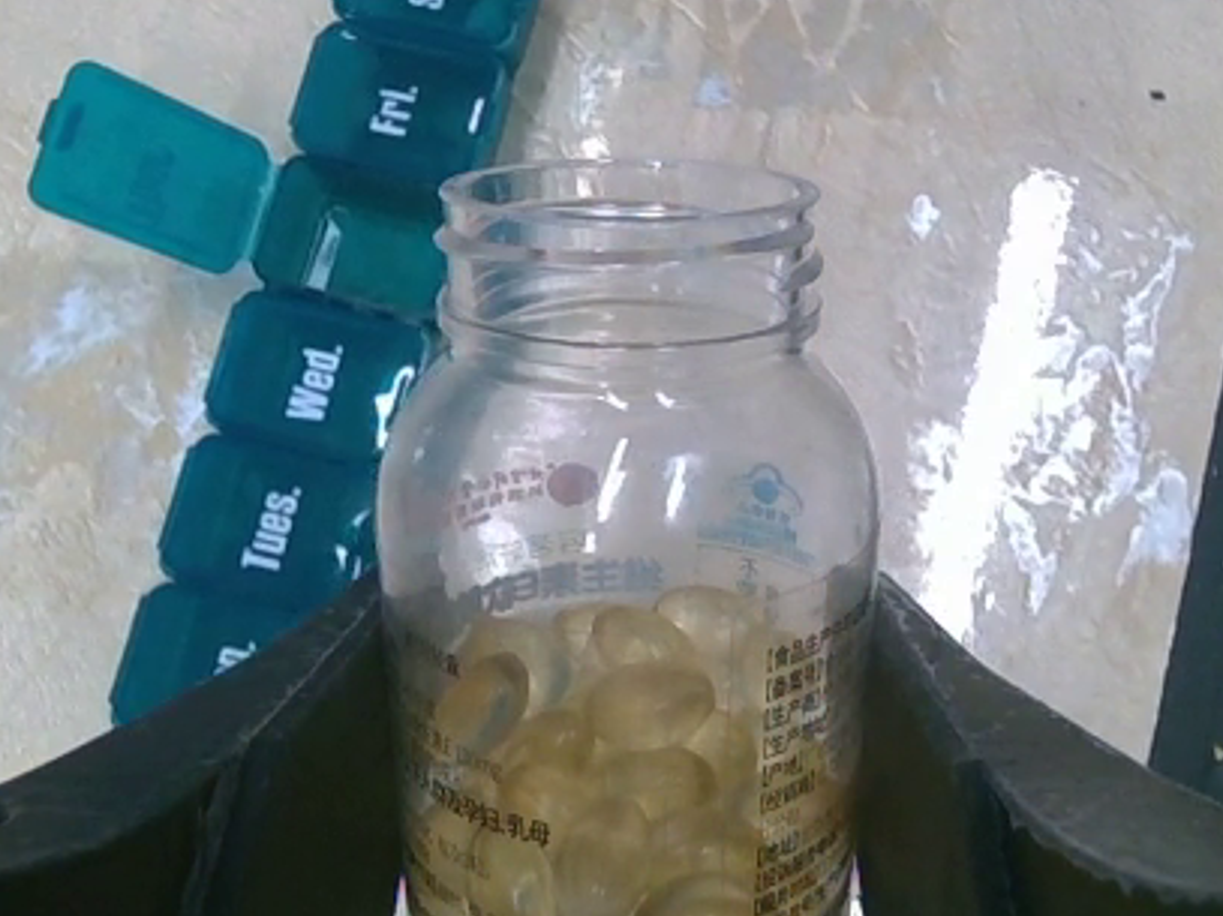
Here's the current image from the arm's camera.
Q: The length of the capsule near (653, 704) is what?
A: 1.1 centimeters
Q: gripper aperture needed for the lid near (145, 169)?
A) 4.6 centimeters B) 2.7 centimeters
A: B) 2.7 centimeters
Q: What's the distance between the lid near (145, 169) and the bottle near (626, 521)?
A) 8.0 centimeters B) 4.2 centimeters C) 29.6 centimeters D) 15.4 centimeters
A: D) 15.4 centimeters
